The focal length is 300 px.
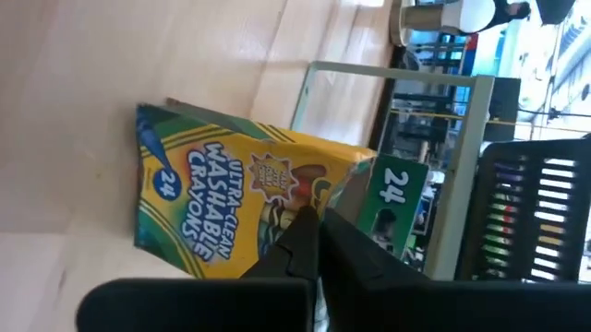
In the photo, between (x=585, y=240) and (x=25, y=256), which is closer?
(x=25, y=256)

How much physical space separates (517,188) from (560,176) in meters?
0.022

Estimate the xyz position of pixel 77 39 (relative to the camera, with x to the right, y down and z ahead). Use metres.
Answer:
(-0.079, -0.047, 0.109)

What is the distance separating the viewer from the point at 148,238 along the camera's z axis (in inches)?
5.46

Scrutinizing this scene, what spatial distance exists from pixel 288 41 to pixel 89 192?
18.1 cm

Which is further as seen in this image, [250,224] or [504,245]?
[504,245]

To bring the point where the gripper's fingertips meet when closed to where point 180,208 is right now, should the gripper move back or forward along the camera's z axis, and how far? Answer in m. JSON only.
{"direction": "forward", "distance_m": 0.019}

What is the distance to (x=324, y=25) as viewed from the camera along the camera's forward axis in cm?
29.5

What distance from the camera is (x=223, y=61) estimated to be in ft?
0.589

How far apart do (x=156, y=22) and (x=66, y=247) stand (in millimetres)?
104

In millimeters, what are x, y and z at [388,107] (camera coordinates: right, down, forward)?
(186, -117, 581)

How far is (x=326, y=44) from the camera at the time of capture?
306 millimetres

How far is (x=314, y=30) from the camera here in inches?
10.89

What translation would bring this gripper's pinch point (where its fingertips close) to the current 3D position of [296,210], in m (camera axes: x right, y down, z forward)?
(-0.009, -0.003, -0.003)

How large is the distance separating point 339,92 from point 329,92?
0.033m

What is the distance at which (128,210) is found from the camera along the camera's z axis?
142mm

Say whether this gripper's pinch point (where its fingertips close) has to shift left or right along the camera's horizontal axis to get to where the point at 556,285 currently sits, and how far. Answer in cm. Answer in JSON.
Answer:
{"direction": "right", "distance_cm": 2.1}

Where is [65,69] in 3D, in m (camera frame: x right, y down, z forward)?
(-0.083, -0.036, 0.107)

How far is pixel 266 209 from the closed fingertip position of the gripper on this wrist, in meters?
0.021

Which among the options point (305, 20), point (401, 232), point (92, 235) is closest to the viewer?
point (92, 235)

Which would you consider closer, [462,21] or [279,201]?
[279,201]

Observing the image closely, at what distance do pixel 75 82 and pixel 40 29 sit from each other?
19 mm

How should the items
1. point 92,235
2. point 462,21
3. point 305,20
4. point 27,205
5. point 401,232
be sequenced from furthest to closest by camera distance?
point 462,21 → point 305,20 → point 401,232 → point 92,235 → point 27,205

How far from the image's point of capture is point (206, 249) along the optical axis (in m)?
0.125

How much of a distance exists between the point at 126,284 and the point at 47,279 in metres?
0.115

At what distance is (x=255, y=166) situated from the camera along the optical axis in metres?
0.112

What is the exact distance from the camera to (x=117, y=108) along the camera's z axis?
0.418 ft
